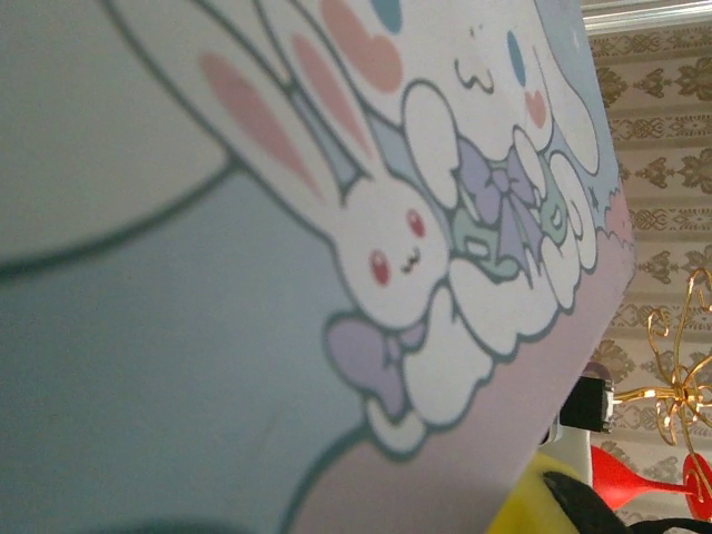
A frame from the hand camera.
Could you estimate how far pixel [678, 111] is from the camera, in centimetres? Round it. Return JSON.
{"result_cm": 64}
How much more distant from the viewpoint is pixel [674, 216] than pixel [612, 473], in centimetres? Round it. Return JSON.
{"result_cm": 16}
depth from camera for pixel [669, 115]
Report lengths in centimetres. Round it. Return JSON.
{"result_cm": 64}
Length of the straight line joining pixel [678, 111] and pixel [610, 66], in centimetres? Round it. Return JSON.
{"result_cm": 12}
